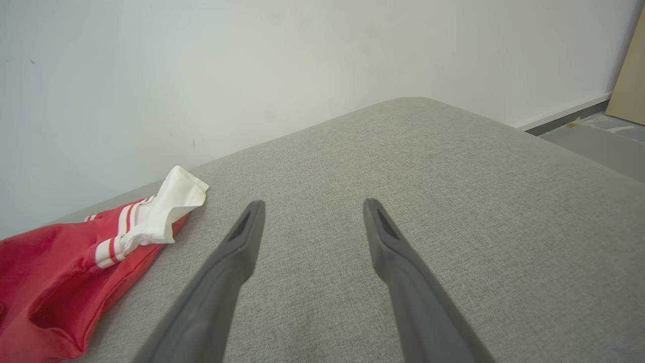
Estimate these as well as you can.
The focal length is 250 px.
### I want to know how far the spot at <359, 253> is from the camera.
19 centimeters

### I want to know how far the spot at <164, 351> is from the camera.
5 centimeters

### I want to know how far the spot at <588, 131> is from the camera.
72 centimeters

### I want to know how far the spot at <81, 220> is from the camera.
35 centimeters

